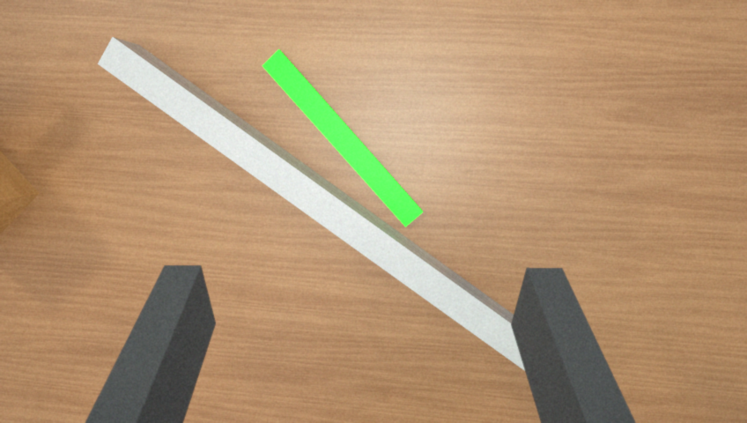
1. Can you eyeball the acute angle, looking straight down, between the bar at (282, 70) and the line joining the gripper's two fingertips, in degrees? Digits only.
47
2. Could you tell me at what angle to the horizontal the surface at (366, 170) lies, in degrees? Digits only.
0
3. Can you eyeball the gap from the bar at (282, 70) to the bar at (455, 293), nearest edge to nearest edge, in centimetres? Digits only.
0.5
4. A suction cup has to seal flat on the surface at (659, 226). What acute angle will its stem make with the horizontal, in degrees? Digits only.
90
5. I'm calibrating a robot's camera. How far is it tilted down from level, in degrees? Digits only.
79
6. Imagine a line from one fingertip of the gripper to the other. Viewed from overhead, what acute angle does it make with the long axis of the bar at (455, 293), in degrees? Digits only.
35
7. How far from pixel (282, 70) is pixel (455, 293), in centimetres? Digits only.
14.6
